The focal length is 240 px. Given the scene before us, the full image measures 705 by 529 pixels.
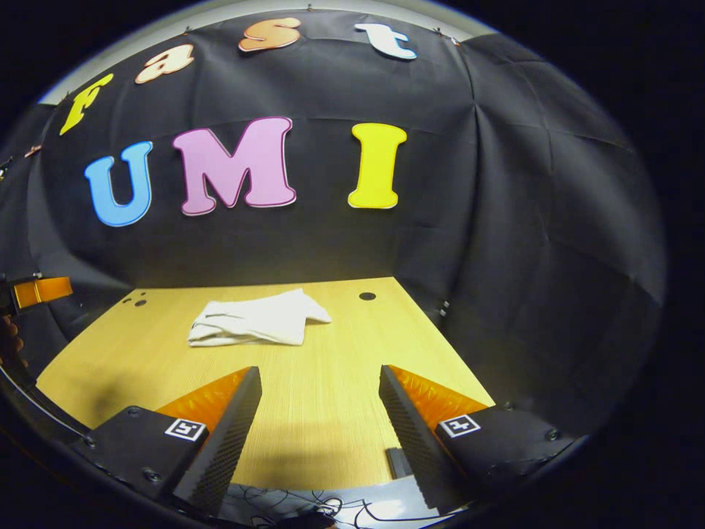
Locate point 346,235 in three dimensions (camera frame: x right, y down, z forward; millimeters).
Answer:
(-18, -104, 741)

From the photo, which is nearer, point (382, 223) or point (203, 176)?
point (203, 176)

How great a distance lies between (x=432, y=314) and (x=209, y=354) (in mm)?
824

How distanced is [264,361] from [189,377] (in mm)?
175

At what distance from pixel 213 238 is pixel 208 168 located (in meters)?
0.253

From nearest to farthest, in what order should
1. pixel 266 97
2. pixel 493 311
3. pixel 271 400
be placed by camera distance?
pixel 271 400, pixel 266 97, pixel 493 311

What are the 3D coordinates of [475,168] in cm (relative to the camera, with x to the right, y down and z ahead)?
(45.6, -38.6, 70.3)

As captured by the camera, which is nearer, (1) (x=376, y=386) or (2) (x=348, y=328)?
(1) (x=376, y=386)

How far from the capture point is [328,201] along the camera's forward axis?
0.673m

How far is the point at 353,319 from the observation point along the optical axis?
60.6 centimetres

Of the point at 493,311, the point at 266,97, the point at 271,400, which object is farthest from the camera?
the point at 493,311

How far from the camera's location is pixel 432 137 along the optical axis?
0.634 meters

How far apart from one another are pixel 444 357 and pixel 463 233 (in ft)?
1.725

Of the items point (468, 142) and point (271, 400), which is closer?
point (271, 400)

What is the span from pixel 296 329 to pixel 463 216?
0.688m

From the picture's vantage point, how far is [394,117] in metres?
0.579

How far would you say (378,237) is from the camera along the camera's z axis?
77.0cm

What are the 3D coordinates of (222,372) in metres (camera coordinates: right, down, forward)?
(-0.264, 0.258, 0.389)

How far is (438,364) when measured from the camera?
42.9cm

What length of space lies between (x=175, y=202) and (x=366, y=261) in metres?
0.676

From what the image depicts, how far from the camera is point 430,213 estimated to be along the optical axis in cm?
76.0

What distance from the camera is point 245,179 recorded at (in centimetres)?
57.8

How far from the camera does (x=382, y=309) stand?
64.7 cm
